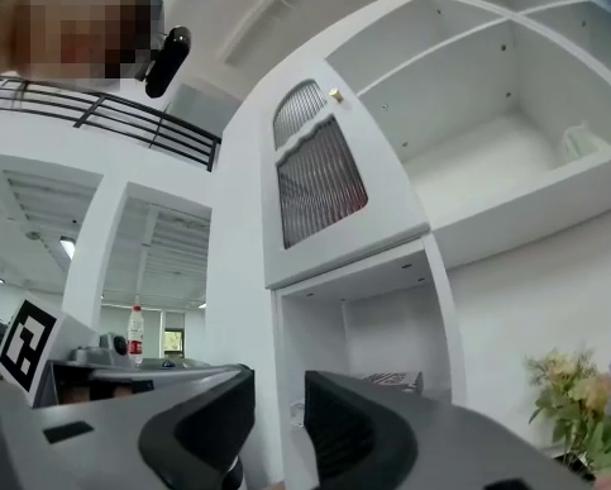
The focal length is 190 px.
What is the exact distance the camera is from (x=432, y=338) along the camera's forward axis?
0.349 metres

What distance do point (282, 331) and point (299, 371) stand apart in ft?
0.298

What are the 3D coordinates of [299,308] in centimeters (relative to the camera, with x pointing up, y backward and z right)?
(-12.9, -37.7, -1.2)

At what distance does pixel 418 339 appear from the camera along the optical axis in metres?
0.367

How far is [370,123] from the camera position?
29.0cm

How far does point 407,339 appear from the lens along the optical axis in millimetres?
382

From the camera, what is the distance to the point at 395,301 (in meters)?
0.428

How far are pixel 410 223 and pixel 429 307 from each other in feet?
0.881

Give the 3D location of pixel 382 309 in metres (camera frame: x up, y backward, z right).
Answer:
(-0.155, -0.442, 0.193)

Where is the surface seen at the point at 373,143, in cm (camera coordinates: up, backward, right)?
(15.6, -27.7, 10.6)

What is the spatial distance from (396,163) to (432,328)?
34.1cm

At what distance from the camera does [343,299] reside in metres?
0.455

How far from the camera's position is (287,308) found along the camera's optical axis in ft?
1.157

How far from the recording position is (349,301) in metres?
0.503

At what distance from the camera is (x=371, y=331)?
1.455 feet
